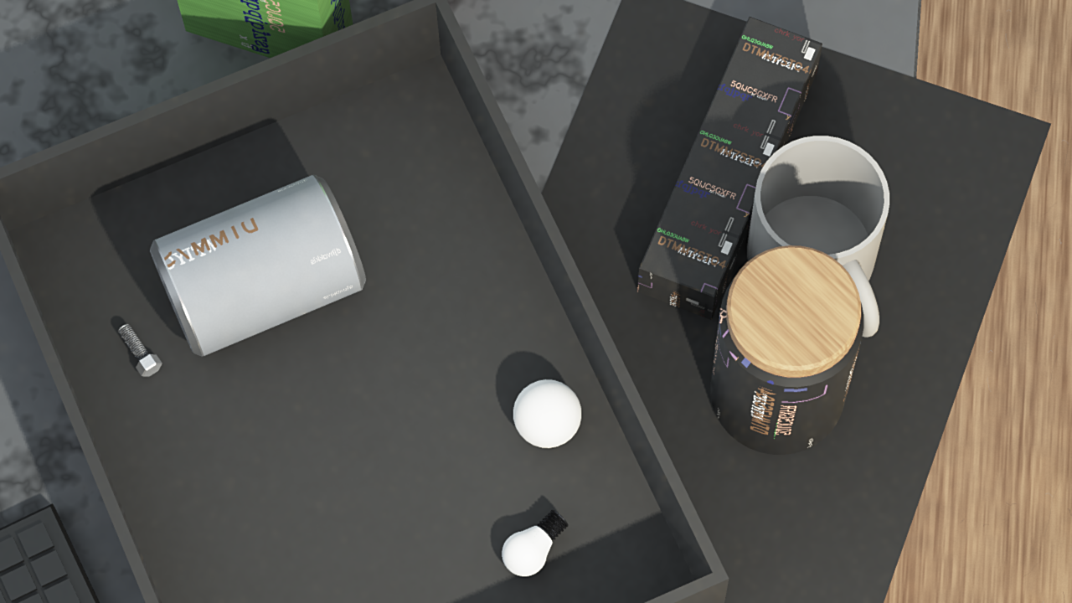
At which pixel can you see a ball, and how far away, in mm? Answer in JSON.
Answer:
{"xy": [547, 414], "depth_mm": 1702}

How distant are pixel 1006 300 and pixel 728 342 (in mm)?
888

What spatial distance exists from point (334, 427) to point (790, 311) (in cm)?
29.8

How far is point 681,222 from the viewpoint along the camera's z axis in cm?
174.6

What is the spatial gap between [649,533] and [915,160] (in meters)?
0.29

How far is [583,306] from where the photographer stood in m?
1.69

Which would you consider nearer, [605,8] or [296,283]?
[296,283]

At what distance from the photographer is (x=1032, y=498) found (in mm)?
2403

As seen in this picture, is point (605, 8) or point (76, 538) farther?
point (605, 8)

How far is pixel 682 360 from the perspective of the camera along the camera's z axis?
5.765 feet

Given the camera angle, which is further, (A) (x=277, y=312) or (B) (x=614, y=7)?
(B) (x=614, y=7)

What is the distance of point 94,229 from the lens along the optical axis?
1.79m

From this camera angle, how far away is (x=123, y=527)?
64.82 inches

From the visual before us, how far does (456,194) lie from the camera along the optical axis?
1.79 m

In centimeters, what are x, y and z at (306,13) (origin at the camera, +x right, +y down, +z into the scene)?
(-13.7, -17.1, 175.0)

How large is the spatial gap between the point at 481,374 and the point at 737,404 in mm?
166

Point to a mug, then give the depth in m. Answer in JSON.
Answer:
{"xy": [824, 208], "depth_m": 1.787}

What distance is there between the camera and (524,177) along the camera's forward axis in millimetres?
1719

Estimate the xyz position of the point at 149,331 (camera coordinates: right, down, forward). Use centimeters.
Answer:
(-23.1, 1.8, 176.5)
